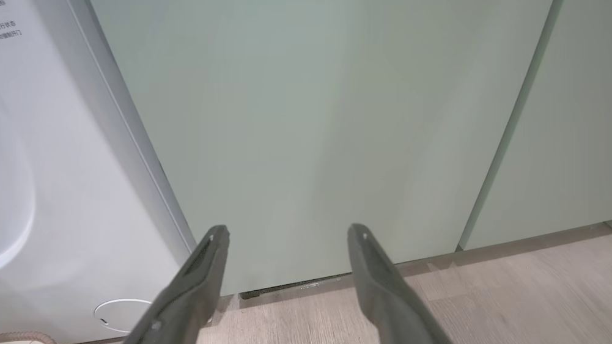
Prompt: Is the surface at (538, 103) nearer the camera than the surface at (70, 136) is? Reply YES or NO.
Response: NO

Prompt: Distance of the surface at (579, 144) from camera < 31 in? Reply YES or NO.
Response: YES

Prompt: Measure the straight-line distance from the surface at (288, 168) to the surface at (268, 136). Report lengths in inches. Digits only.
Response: 2.0

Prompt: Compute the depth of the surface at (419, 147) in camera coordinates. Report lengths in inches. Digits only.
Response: 15.5

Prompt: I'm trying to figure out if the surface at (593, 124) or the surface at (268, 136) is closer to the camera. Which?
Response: surface at (268, 136)

